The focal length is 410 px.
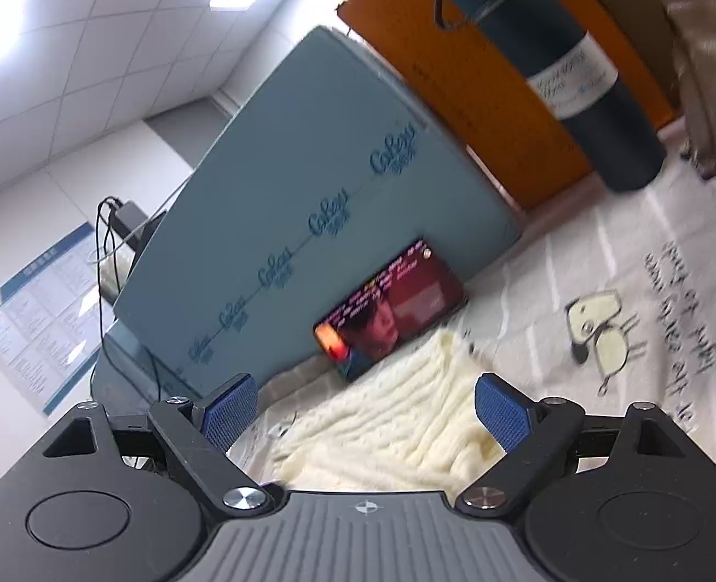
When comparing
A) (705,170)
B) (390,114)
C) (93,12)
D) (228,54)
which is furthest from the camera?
(228,54)

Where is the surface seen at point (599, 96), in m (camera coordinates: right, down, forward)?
(0.166, -0.135, 0.222)

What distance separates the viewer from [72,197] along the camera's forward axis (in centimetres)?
251.2

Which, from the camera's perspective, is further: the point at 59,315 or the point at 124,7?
the point at 59,315

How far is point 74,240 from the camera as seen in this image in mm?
2444

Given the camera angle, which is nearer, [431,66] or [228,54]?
[431,66]

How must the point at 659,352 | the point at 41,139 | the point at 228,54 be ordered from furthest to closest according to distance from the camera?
1. the point at 228,54
2. the point at 41,139
3. the point at 659,352

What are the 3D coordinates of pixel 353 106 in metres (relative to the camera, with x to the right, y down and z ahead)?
(-0.005, -0.161, 0.330)

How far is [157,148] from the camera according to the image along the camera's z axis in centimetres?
323.9

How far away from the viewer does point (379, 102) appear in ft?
1.064

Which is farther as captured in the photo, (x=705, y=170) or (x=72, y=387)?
(x=72, y=387)

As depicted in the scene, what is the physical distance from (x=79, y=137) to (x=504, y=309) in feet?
11.379

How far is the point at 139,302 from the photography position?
495 millimetres

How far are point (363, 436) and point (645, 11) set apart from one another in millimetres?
399

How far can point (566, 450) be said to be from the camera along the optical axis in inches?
2.76

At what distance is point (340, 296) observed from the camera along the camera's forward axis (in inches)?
16.43

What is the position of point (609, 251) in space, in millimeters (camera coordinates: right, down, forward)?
(165, -25, 230)

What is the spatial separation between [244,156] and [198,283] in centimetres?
16.7

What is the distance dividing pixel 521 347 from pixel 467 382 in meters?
0.036

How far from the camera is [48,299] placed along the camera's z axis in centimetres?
217.7

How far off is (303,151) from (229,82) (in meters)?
4.363

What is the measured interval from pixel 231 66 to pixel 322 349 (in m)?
4.299

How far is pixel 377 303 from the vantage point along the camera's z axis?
384mm
